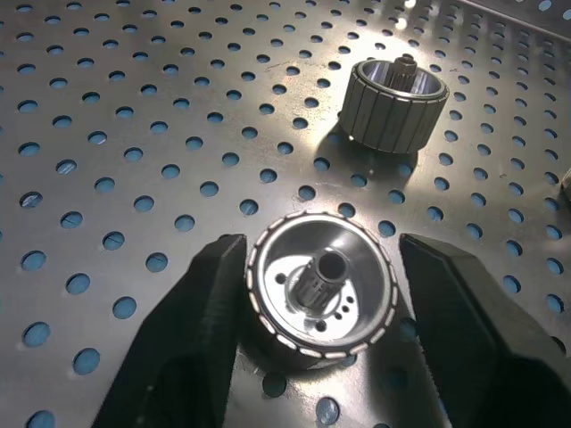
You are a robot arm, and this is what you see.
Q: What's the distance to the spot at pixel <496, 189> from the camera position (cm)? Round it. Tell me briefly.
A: From the lens, the spot at pixel <496, 189> is about 14 cm away.
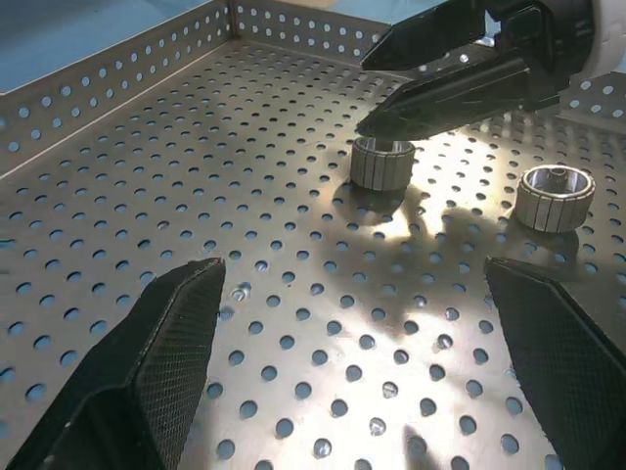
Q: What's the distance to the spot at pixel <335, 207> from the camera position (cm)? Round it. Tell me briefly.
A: From the lens, the spot at pixel <335, 207> is about 22 cm away.
